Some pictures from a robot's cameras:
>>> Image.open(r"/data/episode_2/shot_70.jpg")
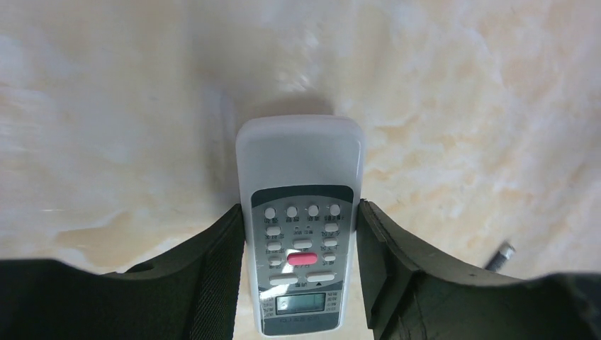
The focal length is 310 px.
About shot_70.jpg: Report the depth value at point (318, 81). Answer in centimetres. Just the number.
13.4
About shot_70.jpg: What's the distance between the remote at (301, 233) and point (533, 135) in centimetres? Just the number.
18.6
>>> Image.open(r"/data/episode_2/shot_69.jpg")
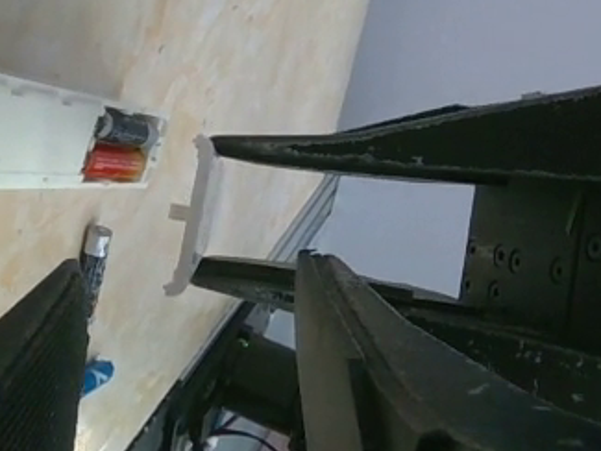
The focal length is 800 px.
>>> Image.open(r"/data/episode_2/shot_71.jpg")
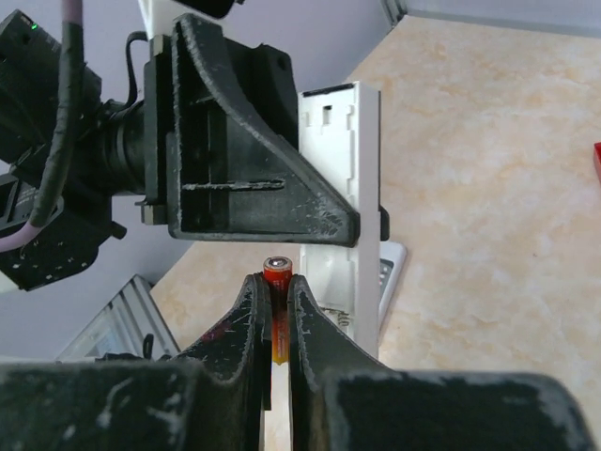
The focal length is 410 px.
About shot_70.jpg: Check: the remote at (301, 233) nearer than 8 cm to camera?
nope
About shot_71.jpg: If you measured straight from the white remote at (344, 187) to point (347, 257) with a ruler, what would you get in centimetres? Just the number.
2.7
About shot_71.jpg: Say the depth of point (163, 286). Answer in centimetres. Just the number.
71.0
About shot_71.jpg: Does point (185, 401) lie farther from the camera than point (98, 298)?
nope
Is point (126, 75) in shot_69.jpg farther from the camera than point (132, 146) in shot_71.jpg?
yep
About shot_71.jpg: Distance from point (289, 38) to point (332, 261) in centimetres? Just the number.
65.7
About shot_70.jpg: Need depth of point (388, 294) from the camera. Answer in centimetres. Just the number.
9.9
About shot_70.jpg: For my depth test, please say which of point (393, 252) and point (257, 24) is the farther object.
point (257, 24)
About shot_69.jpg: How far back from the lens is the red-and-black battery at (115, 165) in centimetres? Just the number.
25.9
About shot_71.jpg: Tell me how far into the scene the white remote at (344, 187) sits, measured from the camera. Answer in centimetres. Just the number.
15.9
